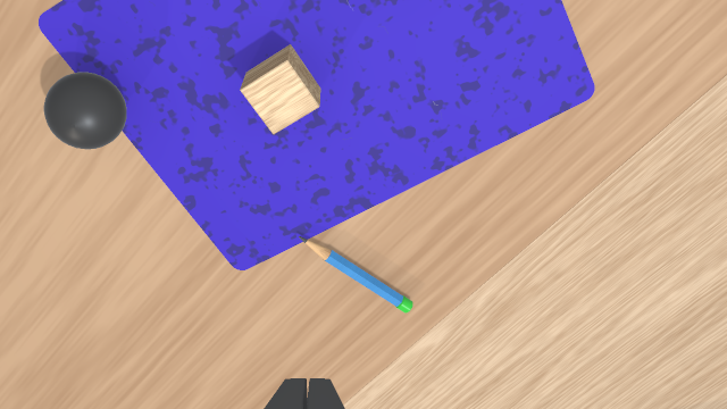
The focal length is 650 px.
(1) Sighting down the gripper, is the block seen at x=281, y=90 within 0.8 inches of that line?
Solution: No
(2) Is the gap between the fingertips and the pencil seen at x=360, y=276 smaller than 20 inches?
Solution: Yes
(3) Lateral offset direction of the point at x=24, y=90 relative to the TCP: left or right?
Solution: left
